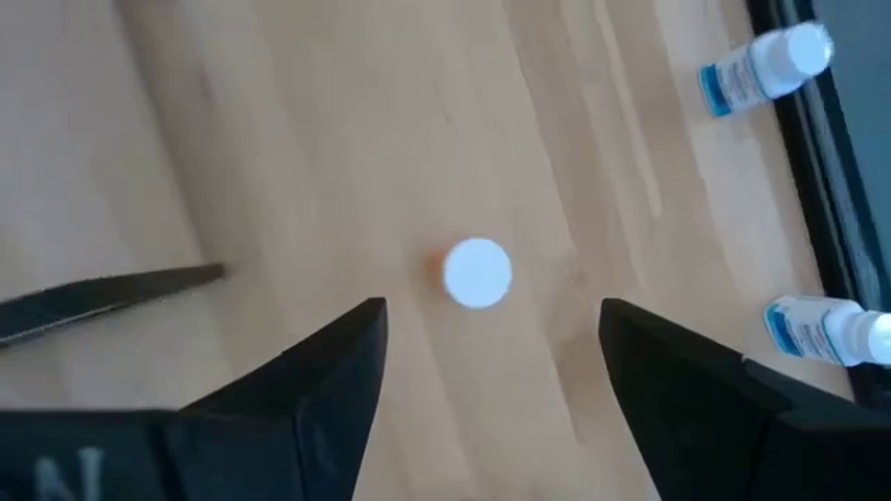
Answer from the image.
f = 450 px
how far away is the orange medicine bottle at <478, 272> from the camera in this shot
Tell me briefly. From where the picture was taken, the orange medicine bottle at <478, 272> is about 28.9cm away.
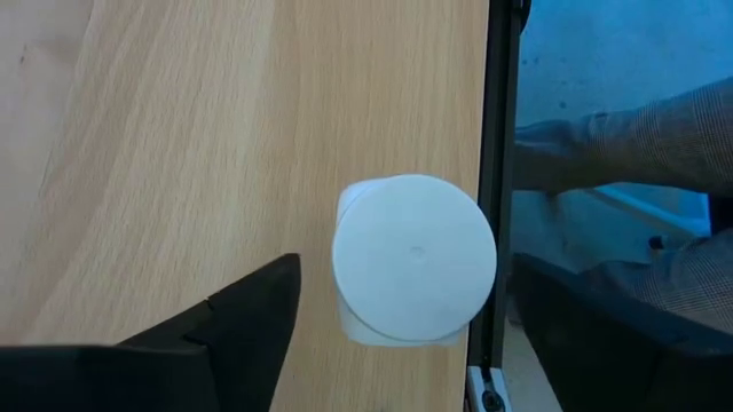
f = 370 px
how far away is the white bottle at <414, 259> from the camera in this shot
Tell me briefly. From where the picture was taken, the white bottle at <414, 259> is about 8.5cm away.
